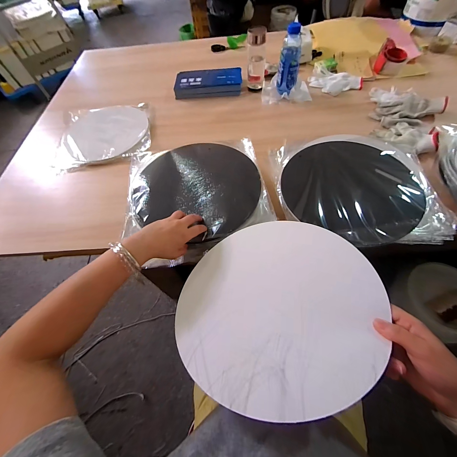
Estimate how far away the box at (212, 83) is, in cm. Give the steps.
Edges: (173, 86), (242, 81)
Real size ≈ 27.5 cm
Apparent size = √((242 - 173)² + (86 - 81)²) = 69 px
Focal length ≈ 230 px
Depth = focal length · real size / apparent size = 230 · 27.5 / 69 = 91.7 cm
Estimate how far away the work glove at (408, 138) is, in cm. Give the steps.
Edges: (372, 132), (437, 142)
Real size ≈ 19.9 cm
Apparent size = √((437 - 372)² + (142 - 132)²) = 66 px
Depth = focal length · real size / apparent size = 230 · 19.9 / 66 = 69.3 cm
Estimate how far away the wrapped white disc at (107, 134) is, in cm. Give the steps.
Edges: (55, 150), (150, 137)
Real size ≈ 34.4 cm
Apparent size = √((150 - 55)² + (150 - 137)²) = 96 px
Depth = focal length · real size / apparent size = 230 · 34.4 / 96 = 82.4 cm
